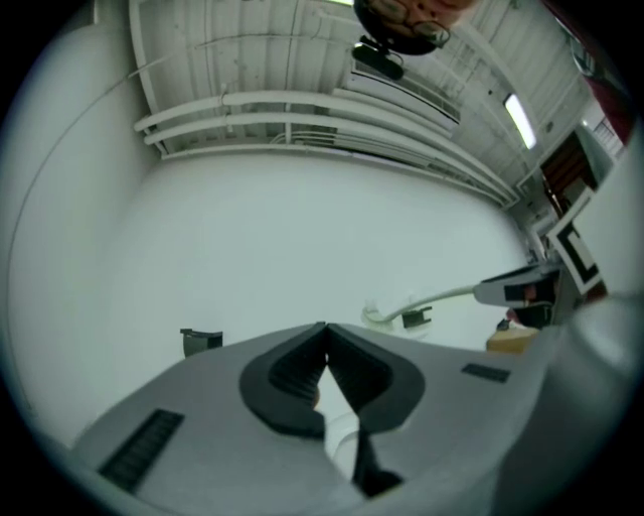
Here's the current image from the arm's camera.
[request] is pixel <383, 269> behind pixel <401, 140> depth-wise
Return a boolean.
[reply] false
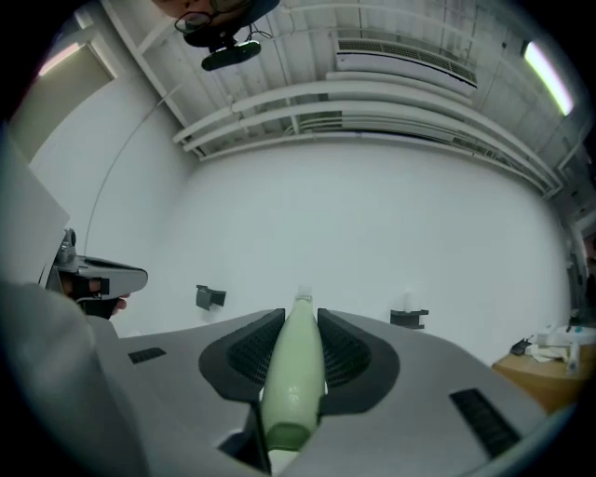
[request] is pixel <173, 252> behind pixel <286, 343> depth-wise
Return a boolean.
[reply] true
